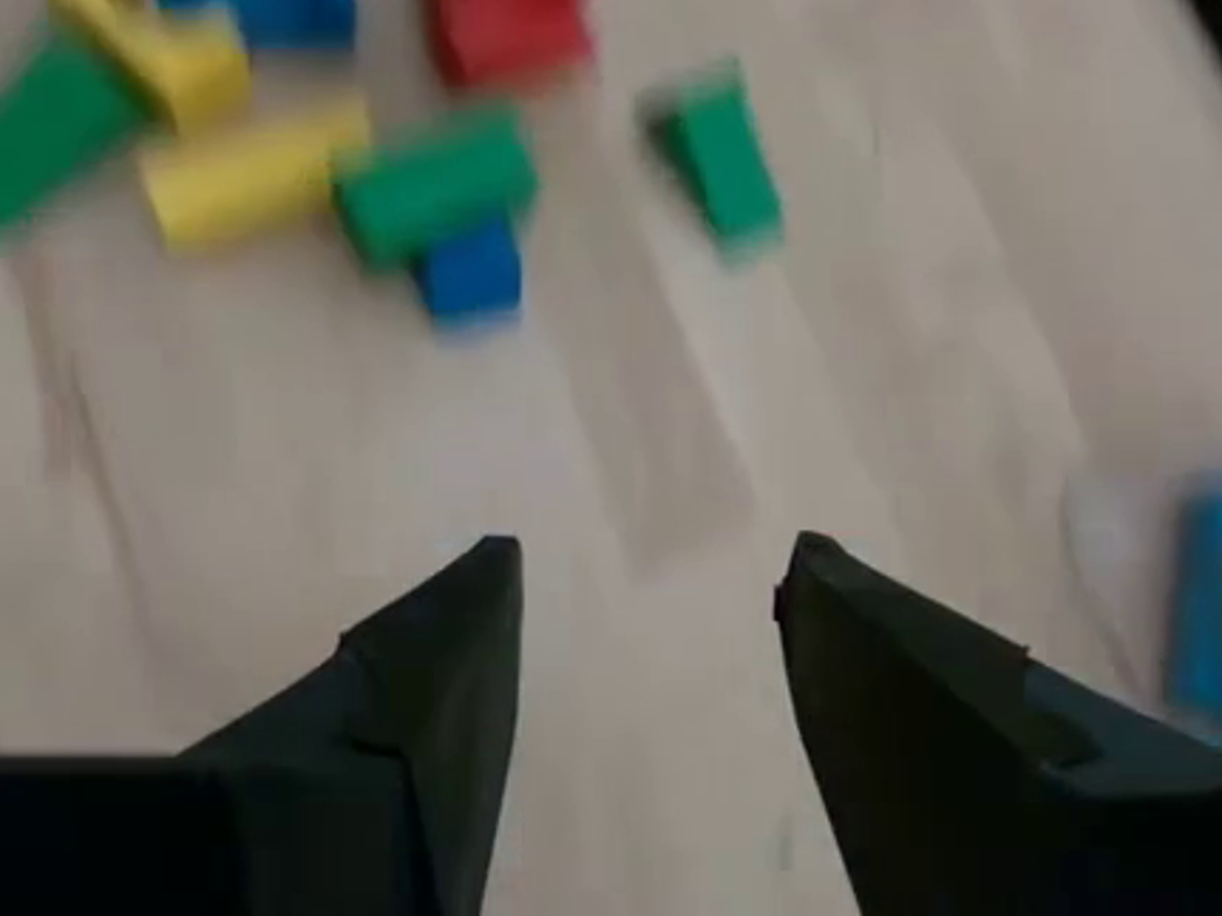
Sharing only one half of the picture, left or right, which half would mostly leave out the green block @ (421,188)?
right
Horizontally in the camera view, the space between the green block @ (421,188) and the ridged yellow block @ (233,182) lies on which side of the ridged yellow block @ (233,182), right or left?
right
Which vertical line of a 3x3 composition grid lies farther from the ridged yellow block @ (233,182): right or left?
right
